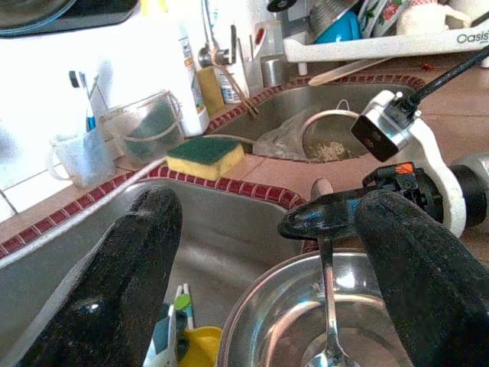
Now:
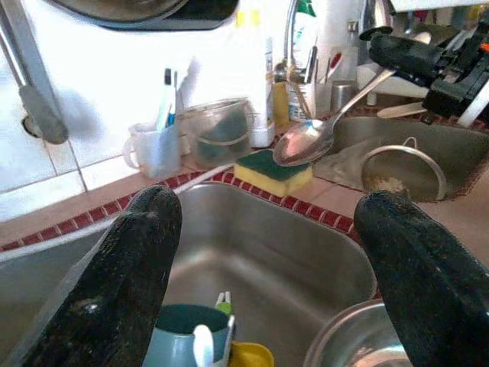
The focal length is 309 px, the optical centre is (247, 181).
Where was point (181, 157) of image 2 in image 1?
[116, 159]
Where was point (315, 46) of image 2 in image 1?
[233, 25]
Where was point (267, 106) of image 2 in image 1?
[194, 93]
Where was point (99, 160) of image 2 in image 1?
[24, 179]
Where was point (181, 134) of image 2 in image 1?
[110, 137]
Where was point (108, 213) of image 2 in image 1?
[40, 231]
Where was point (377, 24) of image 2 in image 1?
out of view
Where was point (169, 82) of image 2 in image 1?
[77, 85]
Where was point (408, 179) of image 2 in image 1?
[347, 140]
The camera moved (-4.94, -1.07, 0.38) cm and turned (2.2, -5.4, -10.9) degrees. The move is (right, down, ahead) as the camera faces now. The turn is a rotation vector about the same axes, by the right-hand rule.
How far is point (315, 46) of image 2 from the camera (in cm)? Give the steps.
Match in image 1: (233, 25)
Lens distortion: small
With the camera's turn undone = (233, 25) rotated by (-2.2, 5.4, 10.9) degrees = (290, 42)
Disparity in x = 290 - 315 = -25 px
Pixels from centre = 290 - 247 = 43 px
Depth = (focal length * move right - pixels from centre * move ahead) / disparity = (309 * (-4.94) - 43 * 0.38) / (-25) = (-1526.46 - 16.34) / (-25) = -1542.8 / (-25) = 61.7 cm
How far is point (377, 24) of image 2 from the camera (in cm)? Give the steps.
Match in image 1: out of view, so can't triangulate
Estimated depth ~ 46.4 cm
